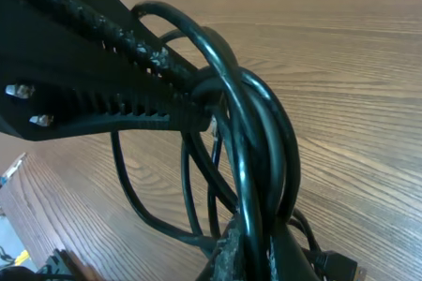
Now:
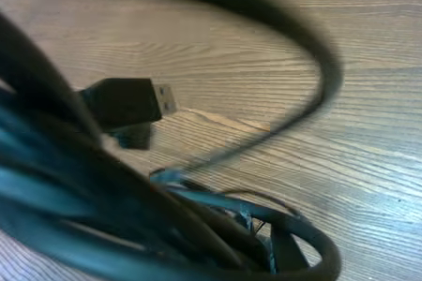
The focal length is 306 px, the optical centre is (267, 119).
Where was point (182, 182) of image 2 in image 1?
hidden
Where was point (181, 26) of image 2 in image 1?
[256, 42]
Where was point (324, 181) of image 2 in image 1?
[392, 212]
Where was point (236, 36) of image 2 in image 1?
[310, 55]
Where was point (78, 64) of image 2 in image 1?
hidden
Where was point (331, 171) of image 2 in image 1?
[400, 203]
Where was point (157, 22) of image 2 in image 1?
[234, 36]
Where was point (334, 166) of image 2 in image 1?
[403, 197]
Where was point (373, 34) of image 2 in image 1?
out of view
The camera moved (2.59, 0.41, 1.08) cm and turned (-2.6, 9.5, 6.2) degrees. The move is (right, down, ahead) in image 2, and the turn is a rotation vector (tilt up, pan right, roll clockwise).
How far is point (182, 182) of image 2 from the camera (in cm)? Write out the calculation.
In image 1: hidden, so can't triangulate
Estimated depth: about 45.0 cm
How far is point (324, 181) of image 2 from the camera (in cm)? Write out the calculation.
In image 1: (392, 212)
Lens distortion: small
With the camera's turn undone = (392, 212) rotated by (2.6, -9.5, -6.2) degrees = (343, 182)
Shift in x = 343 - 324 = 19 px
Pixels from centre = 343 - 267 = 76 px
Depth = (focal length * move right - pixels from centre * move ahead) / shift = (306 * 2.59 - 76 * 1.08) / 19 = (792.54 - 82.08) / 19 = 710.46 / 19 = 37.4 cm
